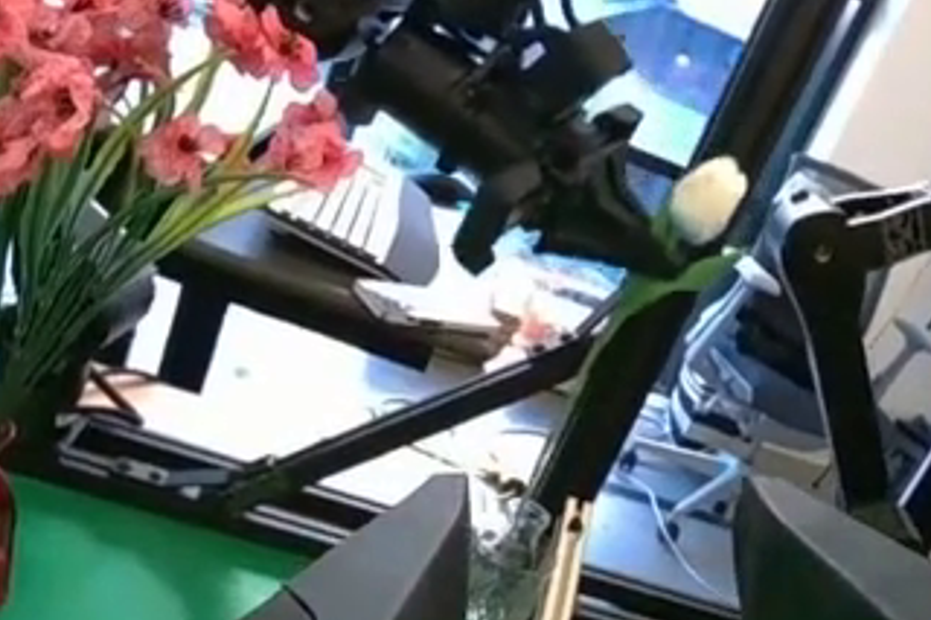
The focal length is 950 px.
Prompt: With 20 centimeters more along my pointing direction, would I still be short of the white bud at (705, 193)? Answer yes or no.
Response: Yes

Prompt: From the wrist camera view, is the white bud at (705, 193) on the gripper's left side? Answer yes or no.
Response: No

